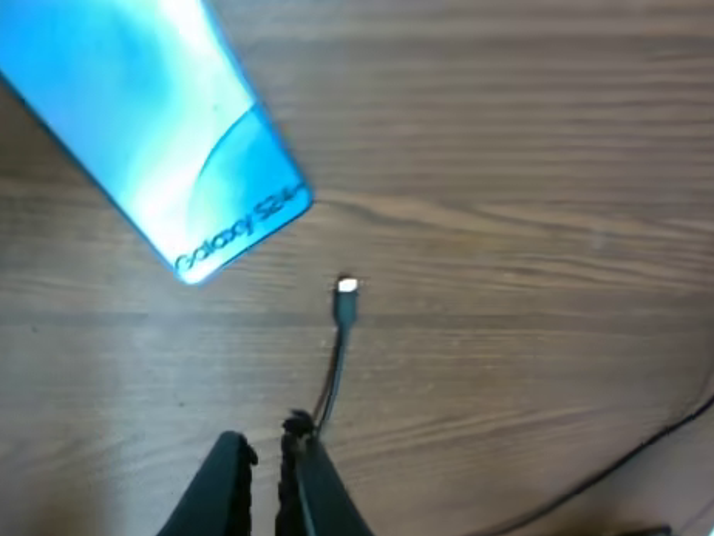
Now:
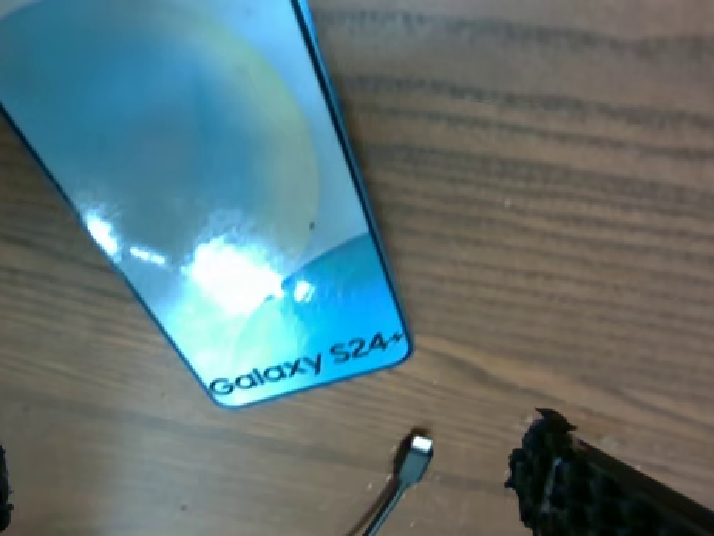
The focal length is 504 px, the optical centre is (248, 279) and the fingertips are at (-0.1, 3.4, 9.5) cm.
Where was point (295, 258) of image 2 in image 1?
[210, 138]
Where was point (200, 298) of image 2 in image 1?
[151, 184]
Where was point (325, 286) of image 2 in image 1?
[237, 155]
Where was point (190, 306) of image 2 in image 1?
[146, 193]
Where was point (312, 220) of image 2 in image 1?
[214, 103]
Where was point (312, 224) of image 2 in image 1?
[215, 107]
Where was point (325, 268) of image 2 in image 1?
[232, 141]
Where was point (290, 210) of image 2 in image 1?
[195, 96]
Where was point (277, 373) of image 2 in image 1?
[221, 240]
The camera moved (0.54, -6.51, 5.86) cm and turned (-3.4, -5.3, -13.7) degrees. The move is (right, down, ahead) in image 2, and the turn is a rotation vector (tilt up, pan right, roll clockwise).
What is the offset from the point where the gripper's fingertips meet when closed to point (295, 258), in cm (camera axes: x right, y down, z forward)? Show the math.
Match in image 1: (210, 138)
Lens distortion: small
Without the rotation = (210, 138) rotated by (3.4, 5.3, 13.7) degrees = (295, 106)
Disparity in y = 106 - 258 = -152 px
Pixels from centre = 106 - 279 = -173 px
Depth = (focal length * move down - pixels from centre * move ahead) / disparity = (504 * (-6.51) - (-173) * 5.86) / (-152) = (-3281.04 - (-1013.78)) / (-152) = -2267.26 / (-152) = 14.9 cm
Right of the camera = (x - centre x) * depth / focal length = (295 - 248) * 14.9 / 504 = 1.4 cm
Down from the camera = (y - centre y) * depth / focal length = (258 - 279) * 14.9 / 504 = -0.6 cm
From the fingertips = (right, down, depth) - fingertips = (1.4, -0.6, 14.9) - (-0.1, 3.4, 9.5) = (1.5, -4.0, 5.4) cm
Between the fingers? no
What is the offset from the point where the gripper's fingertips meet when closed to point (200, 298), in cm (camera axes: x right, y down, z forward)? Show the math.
Match in image 1: (151, 184)
Lens distortion: small
Without the rotation = (151, 184) rotated by (3.4, 5.3, 13.7) degrees = (226, 139)
Disparity in y = 139 - 298 = -159 px
Pixels from centre = 139 - 279 = -140 px
Depth = (focal length * move down - pixels from centre * move ahead) / disparity = (504 * (-6.51) - (-140) * 5.86) / (-159) = (-3281.04 - (-820.4)) / (-159) = -2460.64 / (-159) = 15.5 cm
Right of the camera = (x - centre x) * depth / focal length = (200 - 248) * 15.5 / 504 = -1.5 cm
Down from the camera = (y - centre y) * depth / focal length = (298 - 279) * 15.5 / 504 = 0.6 cm
From the fingertips = (right, down, depth) - fingertips = (-1.5, 0.6, 15.5) - (-0.1, 3.4, 9.5) = (-1.4, -2.8, 6.0) cm
Between the fingers? no
